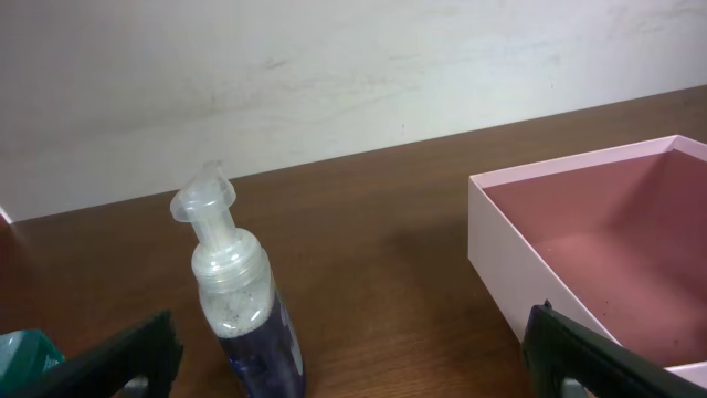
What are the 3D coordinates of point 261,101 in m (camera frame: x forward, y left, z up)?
(0.580, 0.151, 0.160)

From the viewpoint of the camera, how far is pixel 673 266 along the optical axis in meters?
0.307

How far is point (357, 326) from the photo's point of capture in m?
0.308

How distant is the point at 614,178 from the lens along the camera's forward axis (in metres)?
0.325

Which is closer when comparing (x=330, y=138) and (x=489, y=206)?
(x=489, y=206)

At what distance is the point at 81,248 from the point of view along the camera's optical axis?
1.648 ft

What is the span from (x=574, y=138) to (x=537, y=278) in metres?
0.431

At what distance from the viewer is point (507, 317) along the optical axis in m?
0.279

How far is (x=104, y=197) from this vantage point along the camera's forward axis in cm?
62.6

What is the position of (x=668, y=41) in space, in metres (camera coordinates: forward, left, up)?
(0.607, -0.537, 0.270)

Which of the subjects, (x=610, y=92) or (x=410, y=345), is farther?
(x=610, y=92)

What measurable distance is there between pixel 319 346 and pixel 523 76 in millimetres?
554

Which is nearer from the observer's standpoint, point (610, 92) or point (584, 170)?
point (584, 170)

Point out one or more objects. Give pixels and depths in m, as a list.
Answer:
- dark blue pump bottle (239, 304): 0.202 m

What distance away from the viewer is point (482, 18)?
1.831 feet

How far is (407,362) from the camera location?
272mm

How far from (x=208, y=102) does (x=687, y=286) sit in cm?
62.2

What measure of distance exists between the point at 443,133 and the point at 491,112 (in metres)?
0.090
